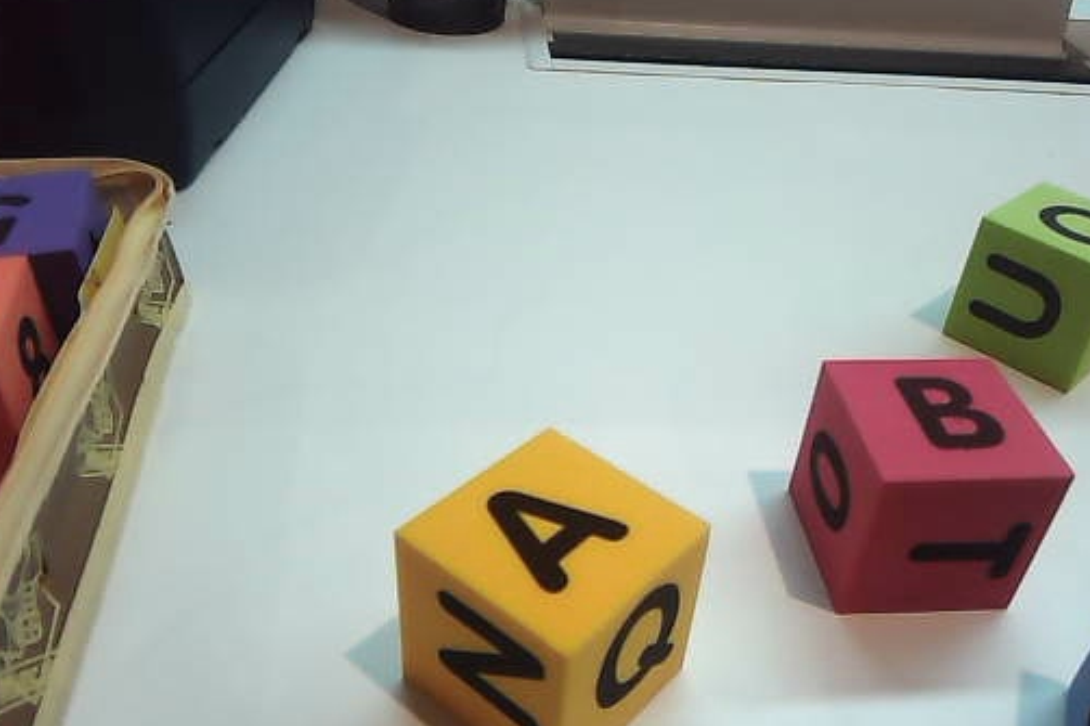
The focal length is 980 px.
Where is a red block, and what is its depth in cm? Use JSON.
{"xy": [928, 482], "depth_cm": 23.9}
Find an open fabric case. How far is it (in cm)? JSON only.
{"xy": [29, 510], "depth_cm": 20.9}
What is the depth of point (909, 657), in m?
0.258
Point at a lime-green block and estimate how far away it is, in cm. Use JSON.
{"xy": [1052, 280], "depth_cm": 34.7}
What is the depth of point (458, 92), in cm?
53.7
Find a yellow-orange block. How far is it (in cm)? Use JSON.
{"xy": [551, 599], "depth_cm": 19.8}
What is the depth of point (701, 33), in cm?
65.2
